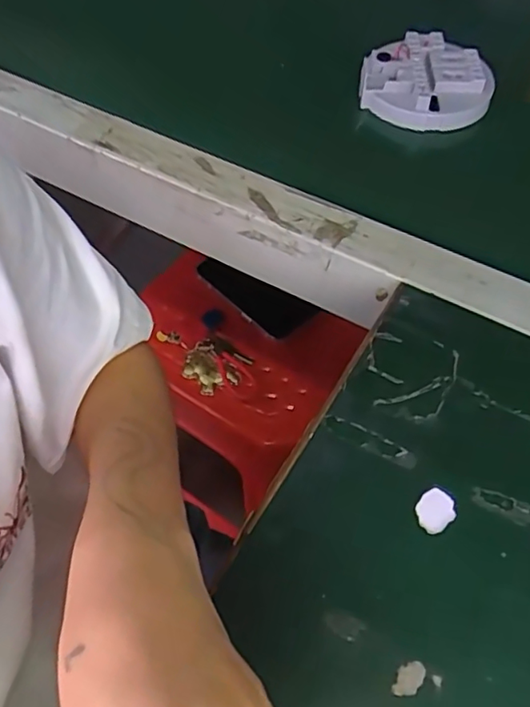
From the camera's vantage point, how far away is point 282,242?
380 millimetres

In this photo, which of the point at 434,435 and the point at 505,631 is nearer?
the point at 505,631

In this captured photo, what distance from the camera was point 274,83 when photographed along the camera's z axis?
724 millimetres

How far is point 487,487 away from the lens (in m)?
0.274

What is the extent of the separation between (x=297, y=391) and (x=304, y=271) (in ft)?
0.866

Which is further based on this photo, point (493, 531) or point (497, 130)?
point (497, 130)

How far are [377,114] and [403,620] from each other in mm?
372

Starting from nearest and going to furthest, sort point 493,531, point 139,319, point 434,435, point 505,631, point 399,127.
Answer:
point 505,631 < point 493,531 < point 434,435 < point 139,319 < point 399,127

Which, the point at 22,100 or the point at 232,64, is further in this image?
the point at 232,64

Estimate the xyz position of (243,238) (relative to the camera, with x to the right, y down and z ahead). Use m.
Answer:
(-0.014, -0.080, 0.399)

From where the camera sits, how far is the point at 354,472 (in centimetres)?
28.2

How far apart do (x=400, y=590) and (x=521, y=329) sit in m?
0.167

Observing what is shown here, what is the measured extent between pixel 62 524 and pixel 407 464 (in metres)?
0.238

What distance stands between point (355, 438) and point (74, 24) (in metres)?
0.974

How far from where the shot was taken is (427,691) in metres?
0.228

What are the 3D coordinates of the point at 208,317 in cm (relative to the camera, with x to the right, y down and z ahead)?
(-6.8, -4.3, 69.2)

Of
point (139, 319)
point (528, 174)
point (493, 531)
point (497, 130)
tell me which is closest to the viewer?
point (493, 531)

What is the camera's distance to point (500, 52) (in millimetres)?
728

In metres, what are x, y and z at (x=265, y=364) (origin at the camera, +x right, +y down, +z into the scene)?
(0.001, 0.014, 0.656)

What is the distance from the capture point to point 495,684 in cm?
23.0

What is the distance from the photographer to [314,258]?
375mm

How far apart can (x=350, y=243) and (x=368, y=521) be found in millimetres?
179

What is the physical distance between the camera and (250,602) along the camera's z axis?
24.6 centimetres
